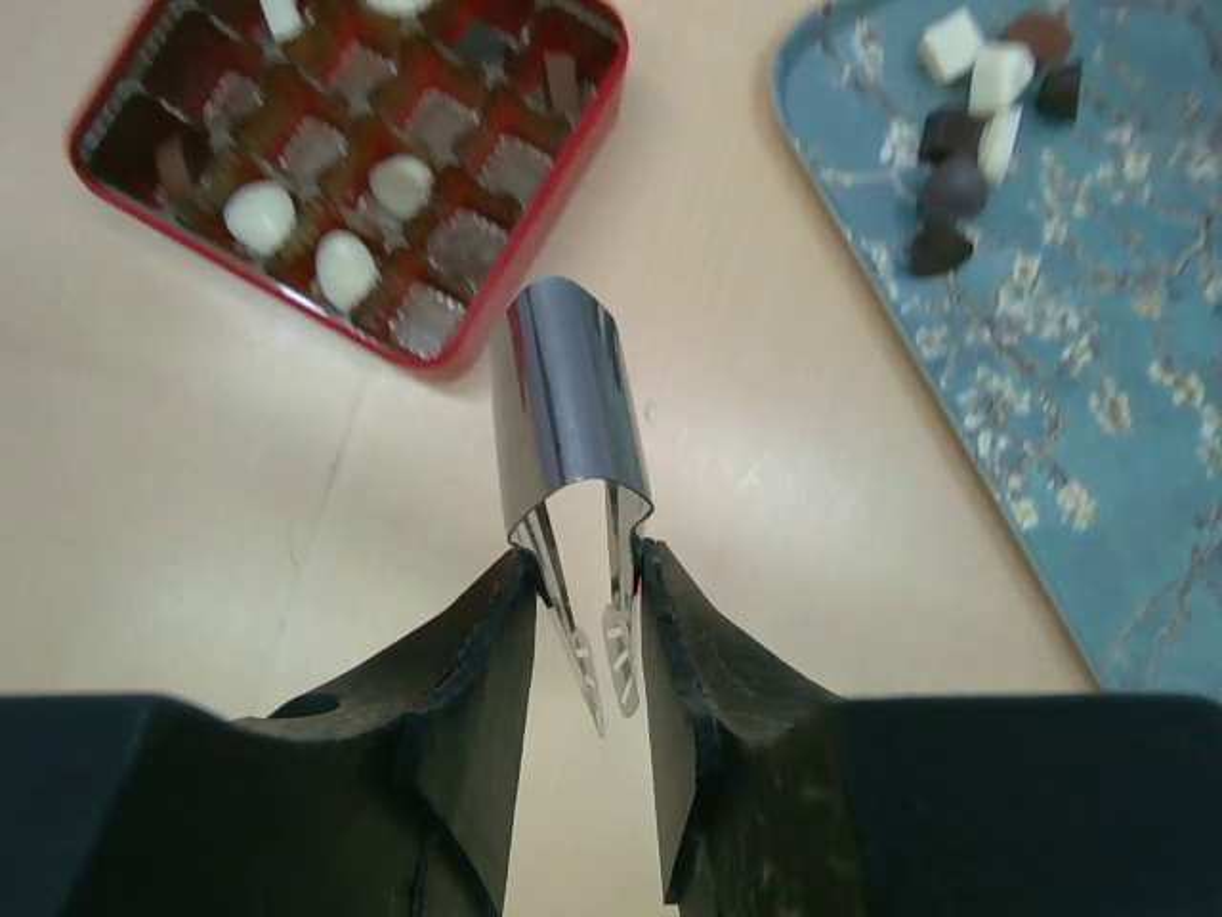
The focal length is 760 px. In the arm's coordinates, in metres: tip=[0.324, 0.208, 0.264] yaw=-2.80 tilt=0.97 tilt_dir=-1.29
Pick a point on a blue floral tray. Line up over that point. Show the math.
Blue floral tray: pixel (1066, 352)
Going straight down, the gripper lands at: (567, 544)
Offset right in the picture ≈ 0.262 m
Offset up in the picture ≈ 0.097 m
Picture right, in the arm's axes = (cos(yaw), sin(yaw)) = (cos(-2.80), sin(-2.80)) = (-0.942, -0.335)
Picture up, in the arm's axes = (-sin(yaw), cos(yaw)) = (0.335, -0.942)
Move = offset right × picture right + offset up × picture up = 0.262 × (-0.942, -0.335) + 0.097 × (0.335, -0.942) = (-0.214, -0.179) m
Target = tip + move = (0.324, 0.208) + (-0.214, -0.179) = (0.110, 0.029) m
Distance to move = √((-0.214)² + (-0.179)²) = 0.279 m
Lined up already (within 0.02 m)? 0.279 ≥ 0.02, so no
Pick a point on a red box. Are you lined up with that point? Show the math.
Red box: pixel (302, 113)
Going straight down, the gripper lands at: (567, 544)
Offset right in the picture ≈ -0.123 m
Offset up in the picture ≈ 0.202 m
Picture right, in the arm's axes = (cos(yaw), sin(yaw)) = (cos(-2.80), sin(-2.80)) = (-0.942, -0.335)
Picture up, in the arm's axes = (-sin(yaw), cos(yaw)) = (0.335, -0.942)
Move = offset right × picture right + offset up × picture up = -0.123 × (-0.942, -0.335) + 0.202 × (0.335, -0.942) = (0.184, -0.149) m
Target = tip + move = (0.324, 0.208) + (0.184, -0.149) = (0.508, 0.059) m
Distance to move = √(0.184² + (-0.149)²) = 0.237 m
Lined up (within 0.02 m)? 0.237 ≥ 0.02, so no
